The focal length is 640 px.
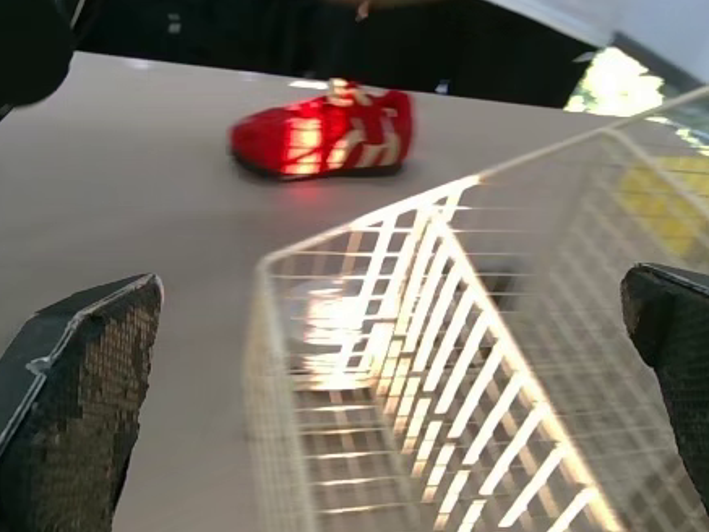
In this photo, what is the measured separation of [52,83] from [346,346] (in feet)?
0.63

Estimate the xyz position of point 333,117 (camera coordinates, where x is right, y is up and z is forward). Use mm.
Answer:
(-16, 113, 480)

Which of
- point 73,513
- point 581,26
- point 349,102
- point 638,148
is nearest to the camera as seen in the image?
point 73,513

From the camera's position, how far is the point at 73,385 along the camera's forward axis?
0.07 m

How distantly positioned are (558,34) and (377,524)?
2.497 ft

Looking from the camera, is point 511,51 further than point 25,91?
Yes

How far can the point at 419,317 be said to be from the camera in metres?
0.29

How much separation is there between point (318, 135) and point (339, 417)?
23.4 centimetres

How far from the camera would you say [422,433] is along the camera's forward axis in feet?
1.05

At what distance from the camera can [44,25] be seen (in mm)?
268

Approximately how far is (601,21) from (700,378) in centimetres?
88.1

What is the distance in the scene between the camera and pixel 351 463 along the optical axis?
0.30 metres

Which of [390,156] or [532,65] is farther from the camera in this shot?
[532,65]

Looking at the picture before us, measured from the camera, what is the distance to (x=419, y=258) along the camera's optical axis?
0.27 meters

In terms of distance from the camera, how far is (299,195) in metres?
0.48

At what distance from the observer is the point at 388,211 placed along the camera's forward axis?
24.6cm

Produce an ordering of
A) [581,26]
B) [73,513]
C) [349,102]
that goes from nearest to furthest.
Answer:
[73,513], [349,102], [581,26]

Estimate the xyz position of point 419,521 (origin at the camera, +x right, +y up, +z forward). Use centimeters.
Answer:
(2.9, -11.3, 28.8)

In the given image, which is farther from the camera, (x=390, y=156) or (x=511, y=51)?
(x=511, y=51)

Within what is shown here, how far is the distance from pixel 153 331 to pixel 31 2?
0.23 meters

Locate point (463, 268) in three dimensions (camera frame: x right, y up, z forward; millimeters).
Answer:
(40, -1, 234)

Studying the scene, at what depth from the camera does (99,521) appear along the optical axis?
0.252ft
